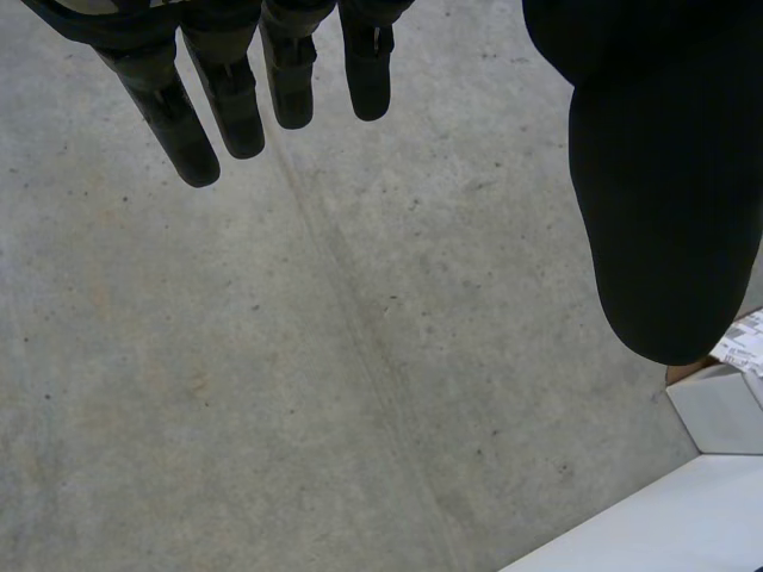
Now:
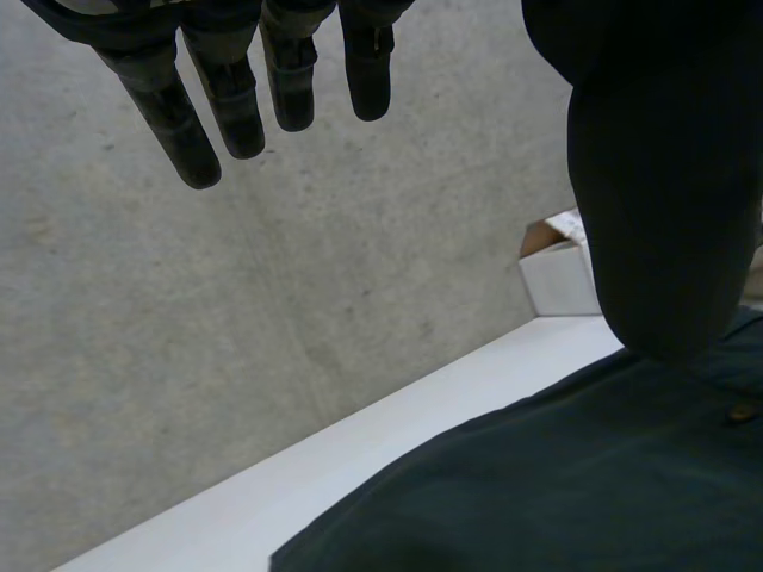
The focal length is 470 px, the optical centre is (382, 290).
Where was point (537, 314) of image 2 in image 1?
[699, 451]
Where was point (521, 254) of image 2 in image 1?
[667, 381]
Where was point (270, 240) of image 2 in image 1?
[395, 382]
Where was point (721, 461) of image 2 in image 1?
out of view
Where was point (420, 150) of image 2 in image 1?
[537, 281]
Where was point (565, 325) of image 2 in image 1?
[742, 469]
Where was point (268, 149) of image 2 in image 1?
[391, 296]
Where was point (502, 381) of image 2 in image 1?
[672, 546]
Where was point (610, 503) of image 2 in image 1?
out of view
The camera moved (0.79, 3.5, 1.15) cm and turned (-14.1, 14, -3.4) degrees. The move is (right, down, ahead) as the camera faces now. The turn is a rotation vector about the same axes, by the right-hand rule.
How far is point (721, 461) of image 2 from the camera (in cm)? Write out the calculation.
Same point in image 1: out of view, so can't triangulate
Estimated depth ≈ 25.0 cm
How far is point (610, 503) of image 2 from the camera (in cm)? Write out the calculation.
Same point in image 1: out of view, so can't triangulate
Estimated depth ≈ 24.0 cm
